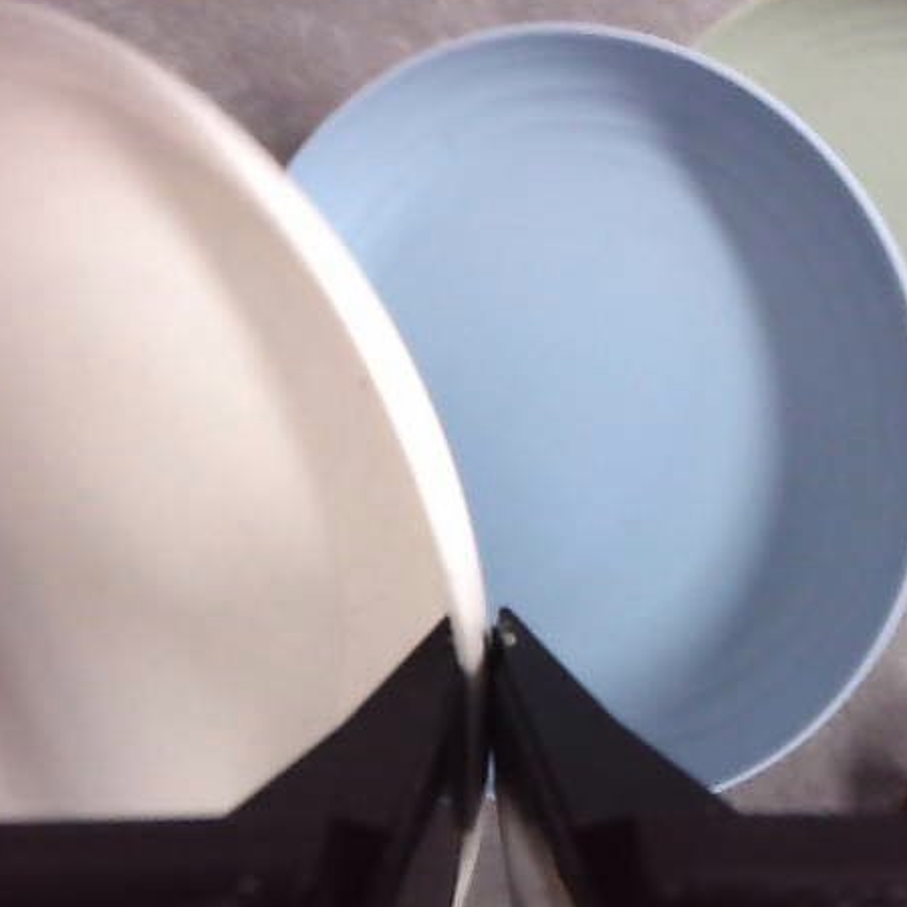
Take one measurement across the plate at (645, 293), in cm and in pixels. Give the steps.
Physical size ≈ 17.8 cm
Edges: (509, 30), (826, 714)
Size in pixels = √((826 - 509)² + (714 - 30)²) = 754 px
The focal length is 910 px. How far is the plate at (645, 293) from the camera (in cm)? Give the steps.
Depth = focal length × physical size / size in pixels = 910 × 17.8 / 754 = 21.5 cm
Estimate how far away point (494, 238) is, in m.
0.26
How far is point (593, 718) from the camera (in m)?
0.10
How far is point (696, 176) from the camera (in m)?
0.22
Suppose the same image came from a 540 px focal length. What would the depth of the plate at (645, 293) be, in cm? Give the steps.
Depth = focal length × physical size / size in pixels = 540 × 17.8 / 754 = 12.7 cm
